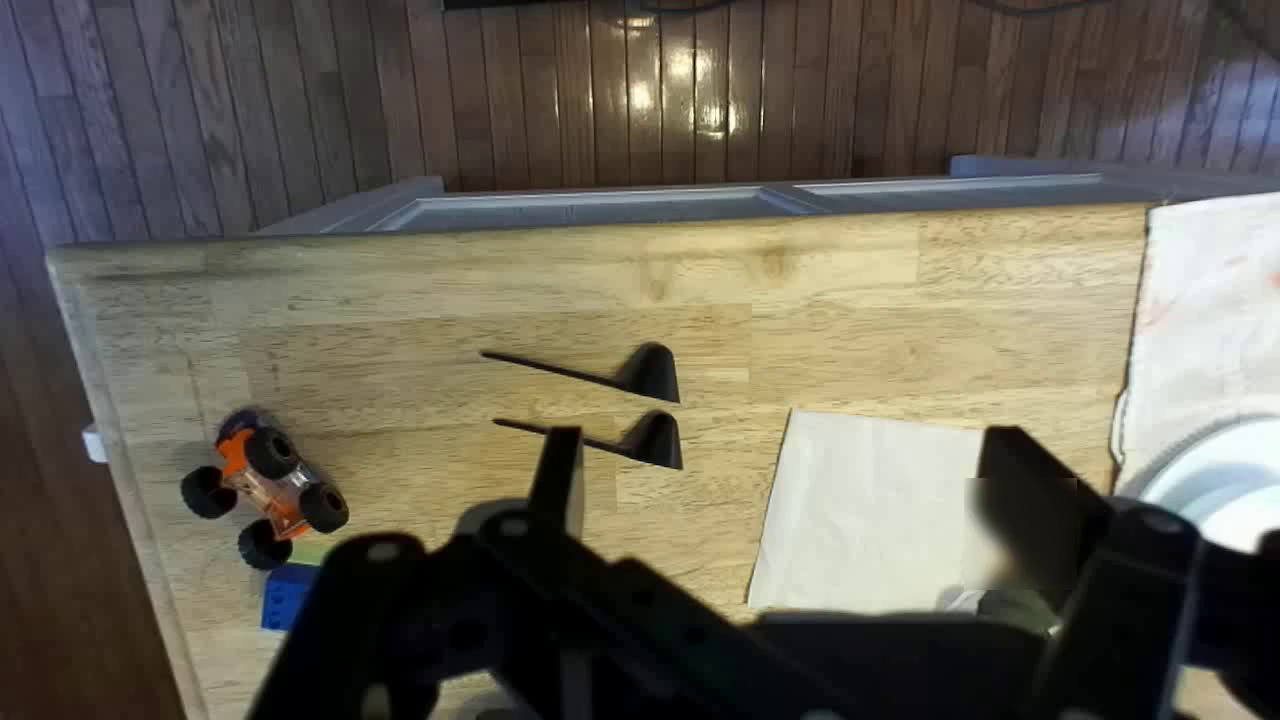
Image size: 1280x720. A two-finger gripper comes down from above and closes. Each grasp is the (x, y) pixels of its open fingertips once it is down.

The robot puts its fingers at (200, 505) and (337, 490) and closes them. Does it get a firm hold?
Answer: No

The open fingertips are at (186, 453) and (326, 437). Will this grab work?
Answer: Yes

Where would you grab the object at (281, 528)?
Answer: [[222, 525], [337, 429]]

